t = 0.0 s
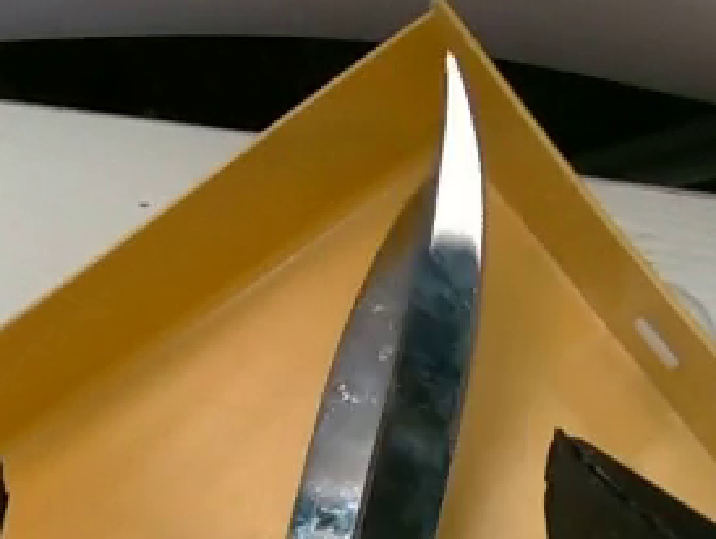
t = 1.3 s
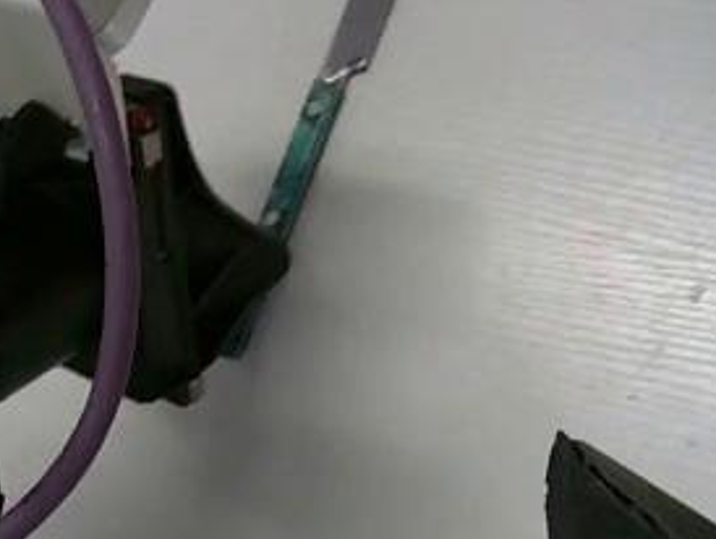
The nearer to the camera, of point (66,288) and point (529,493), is point (66,288).
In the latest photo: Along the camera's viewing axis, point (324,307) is 39 cm out.
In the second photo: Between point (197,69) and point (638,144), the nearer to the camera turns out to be point (638,144).
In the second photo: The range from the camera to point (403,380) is 37 cm.
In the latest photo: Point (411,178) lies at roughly 39 cm from the camera.
